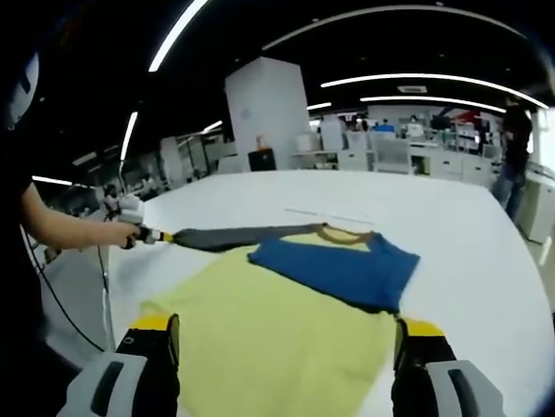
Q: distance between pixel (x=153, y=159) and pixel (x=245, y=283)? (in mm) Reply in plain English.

Around 5885 millimeters, point to point.

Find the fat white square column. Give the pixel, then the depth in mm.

(x=270, y=114), 2922 millimeters

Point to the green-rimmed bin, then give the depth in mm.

I can't find the green-rimmed bin in this picture.

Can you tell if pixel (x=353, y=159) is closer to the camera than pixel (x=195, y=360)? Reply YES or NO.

NO

